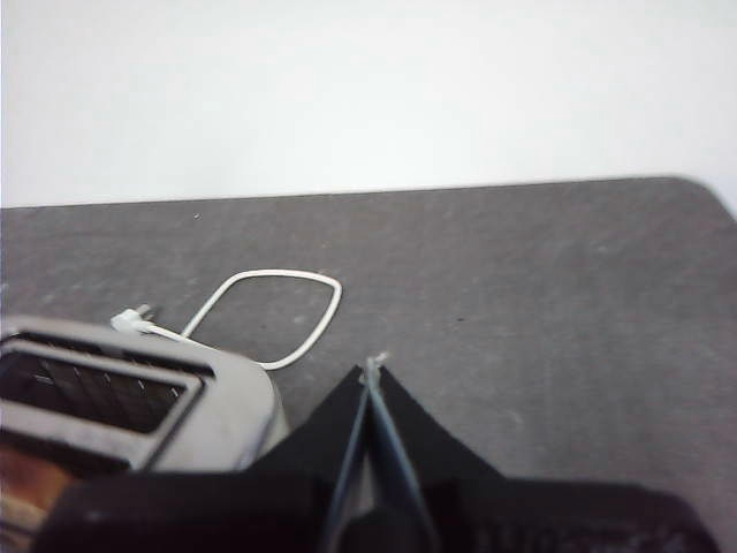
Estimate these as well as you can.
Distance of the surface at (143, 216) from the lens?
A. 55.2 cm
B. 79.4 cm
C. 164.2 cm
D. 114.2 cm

B

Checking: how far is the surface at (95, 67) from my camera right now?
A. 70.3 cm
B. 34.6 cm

A

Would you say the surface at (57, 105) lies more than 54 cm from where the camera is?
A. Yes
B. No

A

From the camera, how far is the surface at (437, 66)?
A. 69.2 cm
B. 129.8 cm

A

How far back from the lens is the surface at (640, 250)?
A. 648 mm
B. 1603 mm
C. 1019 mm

A

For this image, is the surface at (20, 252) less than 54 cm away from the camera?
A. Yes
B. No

B

